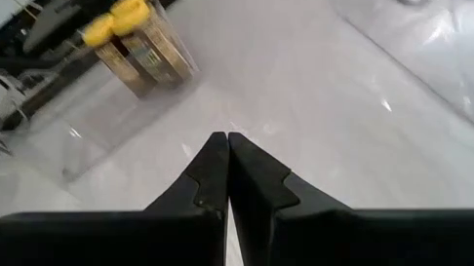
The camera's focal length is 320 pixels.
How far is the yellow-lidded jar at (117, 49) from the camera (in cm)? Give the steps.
True span ~ 11.3 cm
Edge pixels: (91, 22), (153, 86)
Apparent span = sqrt((153 - 91)**2 + (86 - 22)**2) = 89 px
Distance from the camera = focal length * true span / apparent span = 320 * 11.3 / 89 = 40.6 cm
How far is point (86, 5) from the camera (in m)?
0.624
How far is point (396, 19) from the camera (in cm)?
27.8
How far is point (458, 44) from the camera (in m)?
0.227
